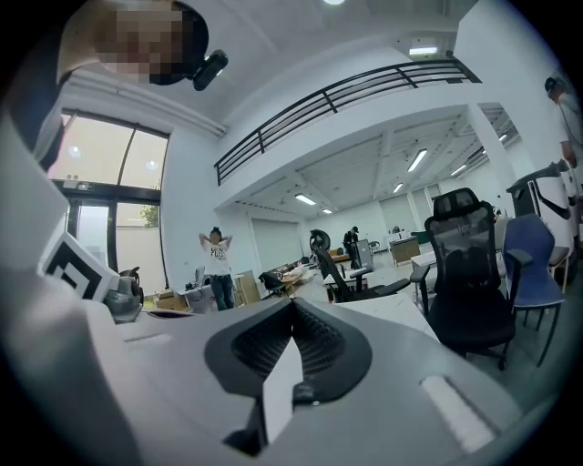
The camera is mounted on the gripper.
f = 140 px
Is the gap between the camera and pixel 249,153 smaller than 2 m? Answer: no
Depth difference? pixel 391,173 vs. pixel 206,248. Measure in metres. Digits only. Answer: 1.64
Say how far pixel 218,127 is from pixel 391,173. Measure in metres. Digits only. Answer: 5.20
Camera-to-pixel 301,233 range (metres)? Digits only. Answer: 5.42
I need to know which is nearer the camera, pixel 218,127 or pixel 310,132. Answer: pixel 310,132
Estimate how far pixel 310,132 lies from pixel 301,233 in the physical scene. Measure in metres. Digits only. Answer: 3.96
